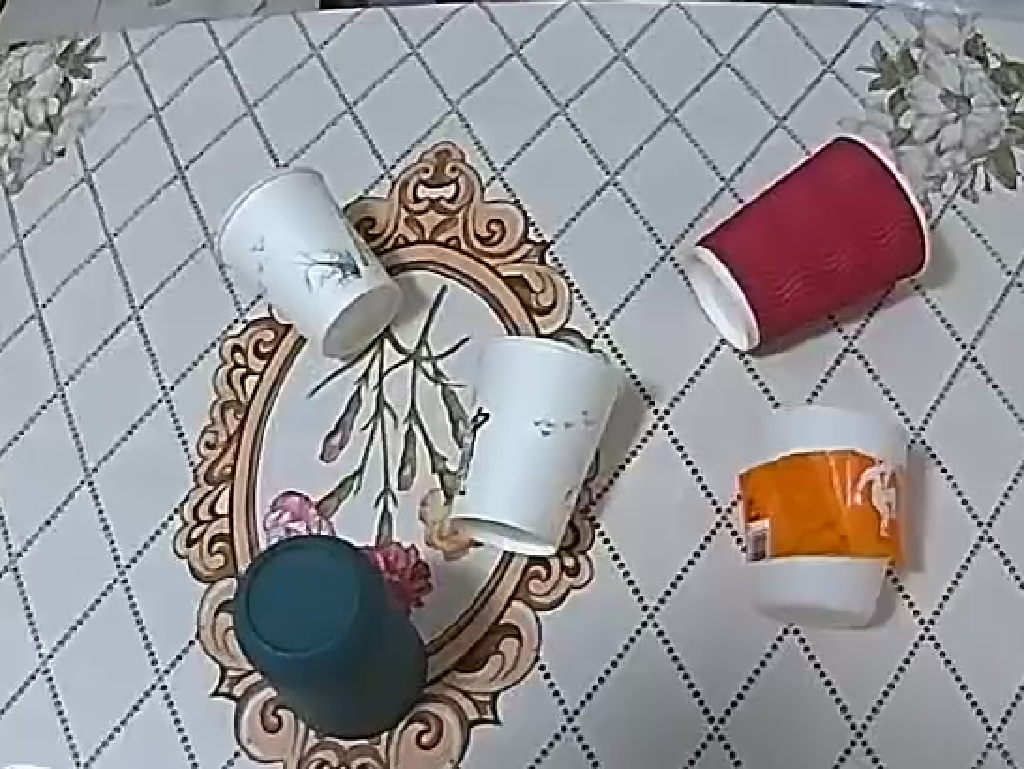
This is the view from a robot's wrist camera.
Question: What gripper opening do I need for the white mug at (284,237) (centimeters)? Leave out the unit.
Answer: 5.8

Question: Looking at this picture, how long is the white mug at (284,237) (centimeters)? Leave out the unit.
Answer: 10.4

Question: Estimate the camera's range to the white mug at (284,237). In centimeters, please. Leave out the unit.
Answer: 57.8

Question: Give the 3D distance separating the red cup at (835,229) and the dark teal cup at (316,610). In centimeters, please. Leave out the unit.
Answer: 30.9

